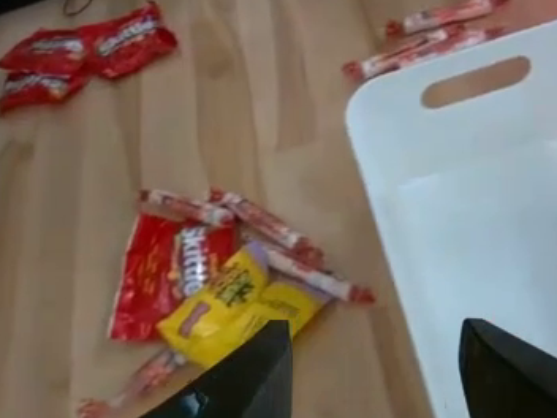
Where should a robot be, left or right of the white bin located at (496, 173), to pull it away from the side edge of the picture it's nearest?
a. right
b. left
Answer:
b. left
If the image were mirrored left to right before planning, on which side, right or left, would the white bin located at (496, 173) appear?
a. right
b. left
Answer:
b. left
